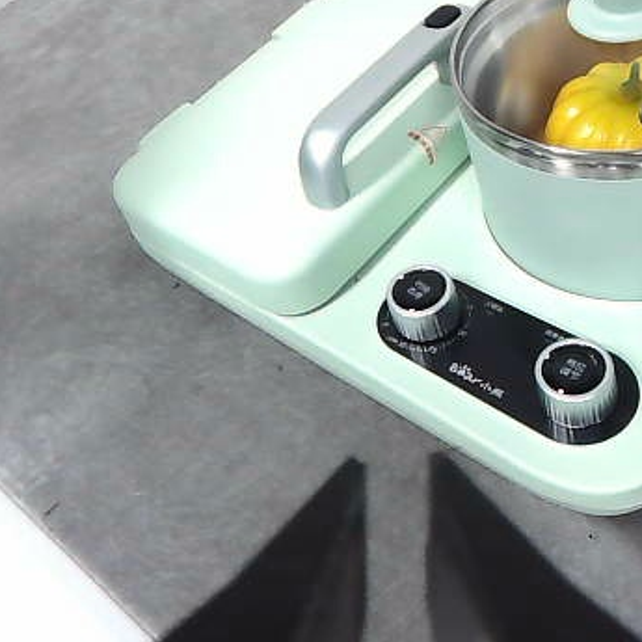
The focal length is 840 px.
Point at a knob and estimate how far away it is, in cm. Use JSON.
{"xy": [574, 369], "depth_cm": 35.2}
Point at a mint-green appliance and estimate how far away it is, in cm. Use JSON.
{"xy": [313, 194], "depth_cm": 42.2}
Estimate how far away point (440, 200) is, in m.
0.460
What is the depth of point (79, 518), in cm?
45.0
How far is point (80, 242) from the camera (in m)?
0.598
